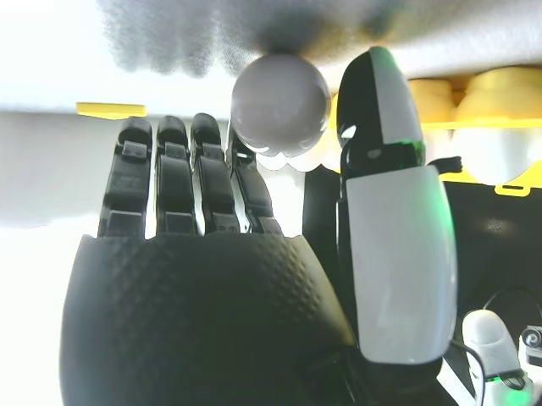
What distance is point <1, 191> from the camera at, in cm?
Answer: approx. 25.9 cm
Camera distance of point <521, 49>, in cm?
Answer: approx. 10.2 cm
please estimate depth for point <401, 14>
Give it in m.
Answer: approx. 0.085 m
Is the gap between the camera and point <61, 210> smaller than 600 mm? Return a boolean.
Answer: true
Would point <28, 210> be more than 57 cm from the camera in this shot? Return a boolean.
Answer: false
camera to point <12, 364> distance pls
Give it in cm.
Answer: approx. 28.5 cm
